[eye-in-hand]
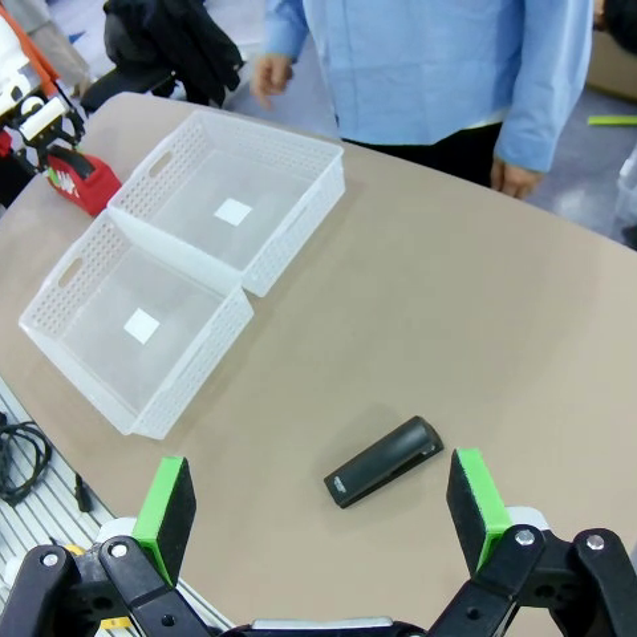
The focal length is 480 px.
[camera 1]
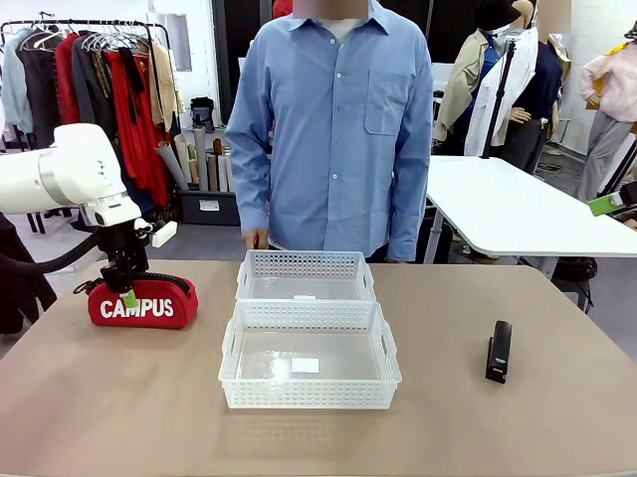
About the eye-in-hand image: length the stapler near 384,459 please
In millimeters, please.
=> 115 millimetres
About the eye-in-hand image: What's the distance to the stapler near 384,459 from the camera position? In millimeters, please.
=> 425 millimetres
